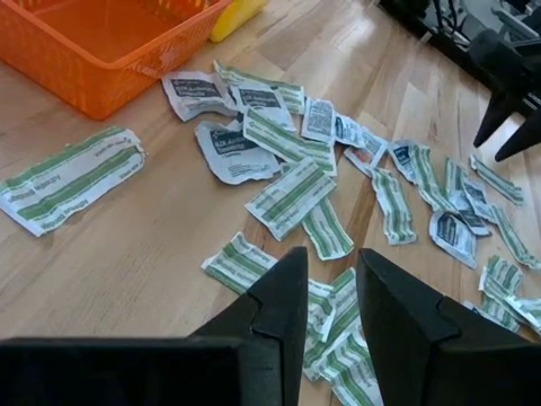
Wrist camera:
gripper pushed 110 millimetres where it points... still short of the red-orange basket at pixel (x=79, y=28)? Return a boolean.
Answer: True
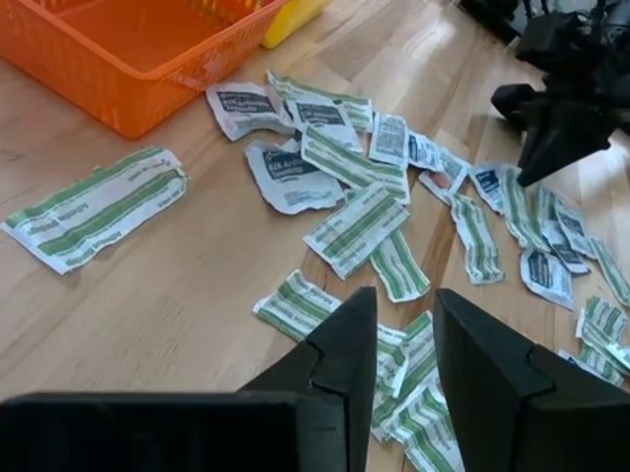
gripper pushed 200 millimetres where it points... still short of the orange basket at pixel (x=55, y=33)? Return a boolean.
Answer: False
